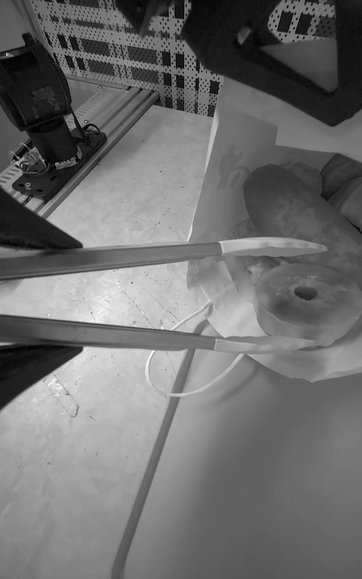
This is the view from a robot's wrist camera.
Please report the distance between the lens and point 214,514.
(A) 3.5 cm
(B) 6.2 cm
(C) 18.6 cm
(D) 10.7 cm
C
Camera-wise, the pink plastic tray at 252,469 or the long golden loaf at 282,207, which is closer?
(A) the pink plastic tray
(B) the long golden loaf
B
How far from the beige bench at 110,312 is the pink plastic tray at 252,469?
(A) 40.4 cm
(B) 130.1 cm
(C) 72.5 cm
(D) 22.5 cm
D
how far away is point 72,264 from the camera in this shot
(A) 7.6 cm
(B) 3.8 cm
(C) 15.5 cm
A
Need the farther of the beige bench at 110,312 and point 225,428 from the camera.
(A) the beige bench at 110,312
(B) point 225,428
A
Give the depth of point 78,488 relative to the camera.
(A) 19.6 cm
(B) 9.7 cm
A
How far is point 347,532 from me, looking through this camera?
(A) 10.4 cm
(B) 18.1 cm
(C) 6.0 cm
B
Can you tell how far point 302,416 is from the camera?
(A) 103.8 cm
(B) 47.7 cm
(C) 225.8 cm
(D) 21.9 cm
D
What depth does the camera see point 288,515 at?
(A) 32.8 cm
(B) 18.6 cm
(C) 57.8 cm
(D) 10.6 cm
B
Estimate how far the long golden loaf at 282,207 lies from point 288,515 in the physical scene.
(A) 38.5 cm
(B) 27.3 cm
B
